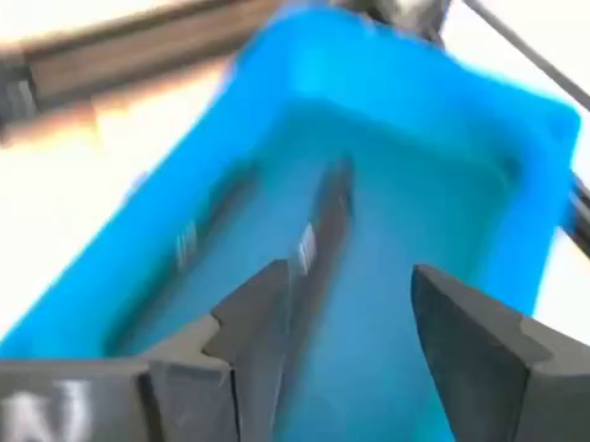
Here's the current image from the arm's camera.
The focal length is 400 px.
Q: At which pixel can you see a dark stick, and how far away, in centimetres?
A: 320,240, 23.7 cm
